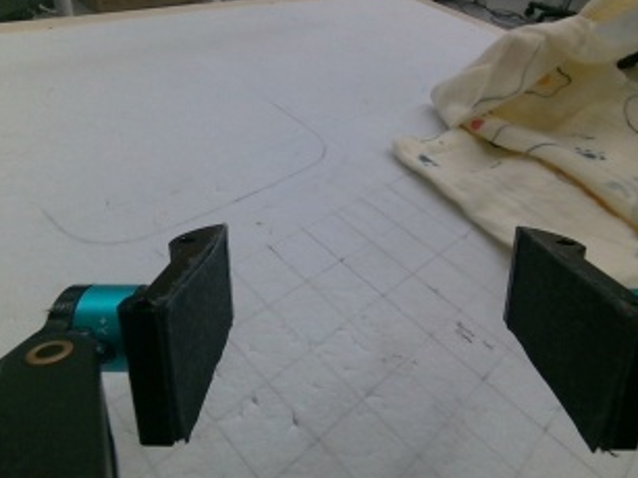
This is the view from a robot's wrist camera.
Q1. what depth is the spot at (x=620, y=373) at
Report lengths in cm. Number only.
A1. 6.7

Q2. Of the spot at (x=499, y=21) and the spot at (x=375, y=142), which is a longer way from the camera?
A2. spot at (x=499, y=21)

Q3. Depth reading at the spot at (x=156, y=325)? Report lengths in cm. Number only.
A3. 6.8

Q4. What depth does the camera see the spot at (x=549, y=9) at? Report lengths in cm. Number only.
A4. 309.1

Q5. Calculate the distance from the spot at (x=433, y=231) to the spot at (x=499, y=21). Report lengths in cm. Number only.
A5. 333.5

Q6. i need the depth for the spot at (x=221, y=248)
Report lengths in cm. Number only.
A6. 9.7

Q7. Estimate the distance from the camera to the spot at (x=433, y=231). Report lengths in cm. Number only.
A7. 21.5

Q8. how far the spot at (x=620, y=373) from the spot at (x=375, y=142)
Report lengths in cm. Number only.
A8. 21.7

